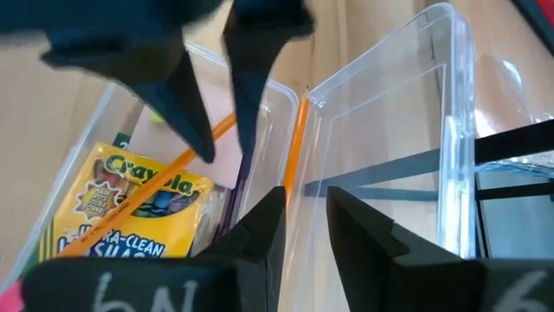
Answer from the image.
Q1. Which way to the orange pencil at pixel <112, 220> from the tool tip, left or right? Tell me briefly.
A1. The answer is left.

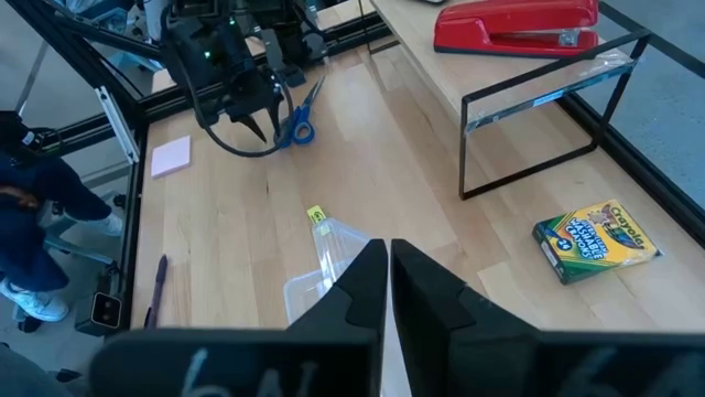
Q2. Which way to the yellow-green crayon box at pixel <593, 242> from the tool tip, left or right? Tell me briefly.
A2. The answer is right.

